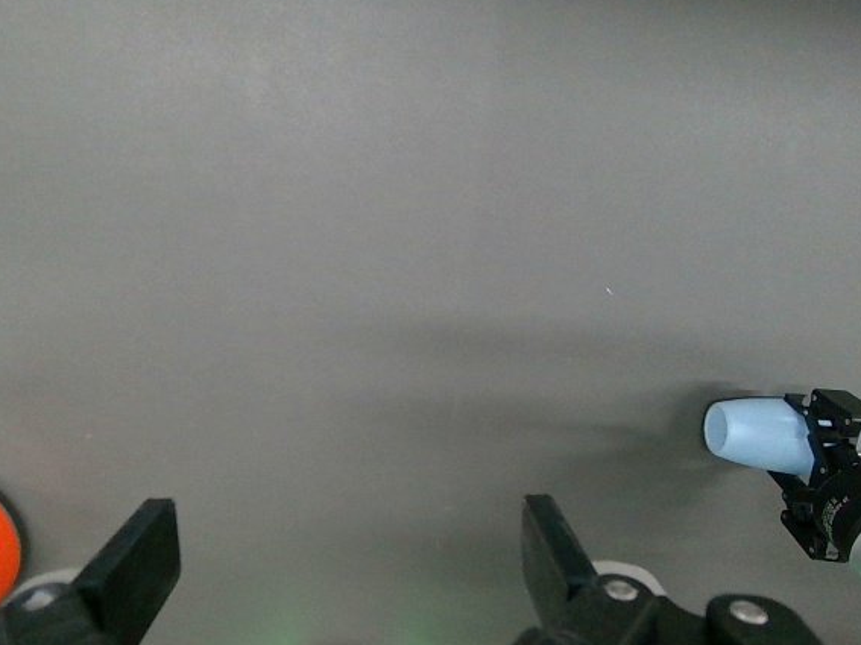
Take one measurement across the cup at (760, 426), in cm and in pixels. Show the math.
Physical size: about 6.8 cm
Edge pixels: (754, 467), (766, 396)
Size in pixels = sqrt((766 - 754)^2 + (467 - 396)^2) = 72 px
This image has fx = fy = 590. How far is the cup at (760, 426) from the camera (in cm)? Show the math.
Depth = focal length * physical size / size in pixels = 590 * 6.8 / 72 = 55.7 cm
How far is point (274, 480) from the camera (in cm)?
62.5
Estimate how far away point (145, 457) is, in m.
0.62
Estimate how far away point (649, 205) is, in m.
0.56
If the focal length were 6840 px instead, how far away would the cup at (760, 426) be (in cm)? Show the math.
Depth = focal length * physical size / size in pixels = 6840 * 6.8 / 72 = 646.0 cm
